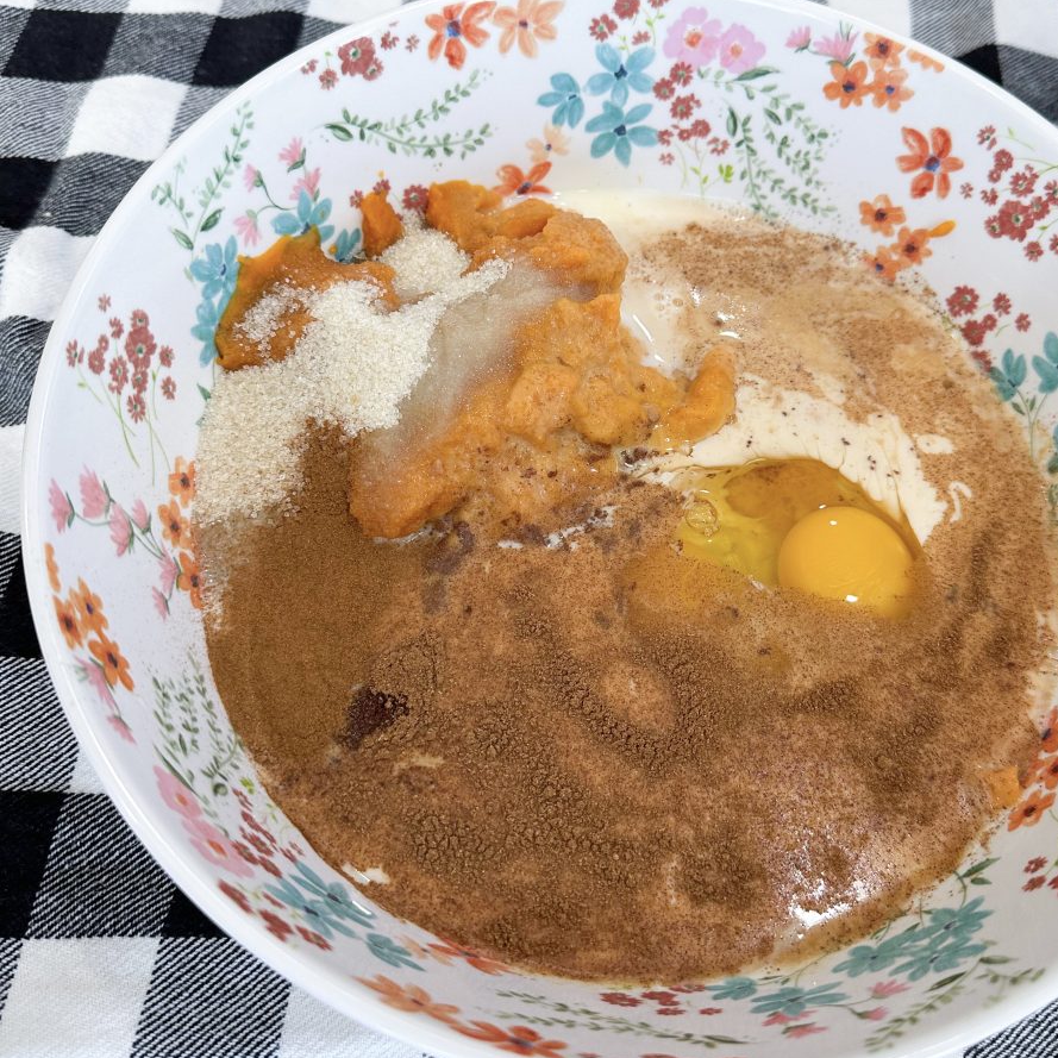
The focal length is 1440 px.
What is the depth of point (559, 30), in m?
0.381
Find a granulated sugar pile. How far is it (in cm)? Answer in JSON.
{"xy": [325, 374], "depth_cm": 36.0}
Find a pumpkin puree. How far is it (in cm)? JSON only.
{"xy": [512, 408], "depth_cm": 35.7}
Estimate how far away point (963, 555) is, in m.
0.360
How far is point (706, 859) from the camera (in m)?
0.321
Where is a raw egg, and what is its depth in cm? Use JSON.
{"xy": [800, 532], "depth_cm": 36.5}
